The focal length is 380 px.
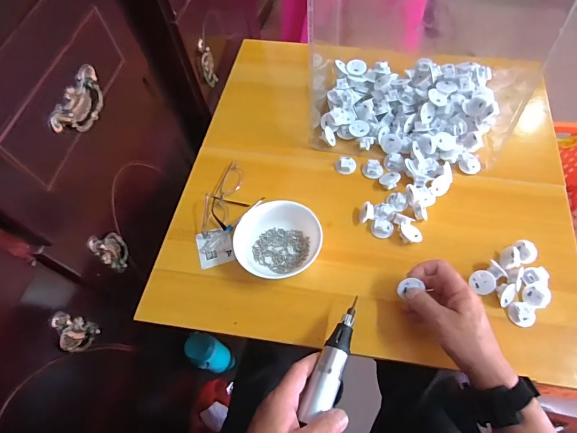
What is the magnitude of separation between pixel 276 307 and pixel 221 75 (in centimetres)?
47.6

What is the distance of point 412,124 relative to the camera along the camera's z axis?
1.931ft

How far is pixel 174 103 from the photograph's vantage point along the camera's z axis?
0.67 m

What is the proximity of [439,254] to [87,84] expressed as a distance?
485 millimetres

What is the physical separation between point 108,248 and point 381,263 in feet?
1.22

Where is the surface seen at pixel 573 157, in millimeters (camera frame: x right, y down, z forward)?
(777, -160, 967)

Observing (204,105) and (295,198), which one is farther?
(204,105)

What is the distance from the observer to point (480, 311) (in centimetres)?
40.0

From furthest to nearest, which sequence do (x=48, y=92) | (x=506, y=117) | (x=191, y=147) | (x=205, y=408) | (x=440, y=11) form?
(x=440, y=11) > (x=205, y=408) > (x=191, y=147) > (x=506, y=117) > (x=48, y=92)

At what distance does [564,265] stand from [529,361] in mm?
141

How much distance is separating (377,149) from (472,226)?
0.19 metres

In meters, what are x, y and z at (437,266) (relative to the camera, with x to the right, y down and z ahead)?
(0.179, 0.060, 0.441)

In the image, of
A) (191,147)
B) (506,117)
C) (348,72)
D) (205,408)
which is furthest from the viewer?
(205,408)

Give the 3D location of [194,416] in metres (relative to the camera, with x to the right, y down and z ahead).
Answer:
(-0.203, 0.436, 0.845)

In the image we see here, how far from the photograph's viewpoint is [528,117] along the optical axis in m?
0.60

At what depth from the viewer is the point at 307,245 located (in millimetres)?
533

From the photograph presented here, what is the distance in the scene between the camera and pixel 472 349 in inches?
14.84

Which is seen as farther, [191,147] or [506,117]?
[191,147]

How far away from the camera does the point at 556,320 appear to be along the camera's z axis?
0.47 meters

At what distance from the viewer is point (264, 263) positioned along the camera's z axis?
0.53 metres

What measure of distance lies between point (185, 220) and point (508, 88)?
1.810 feet

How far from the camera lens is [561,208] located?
20.88 inches

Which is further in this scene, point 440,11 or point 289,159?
point 440,11
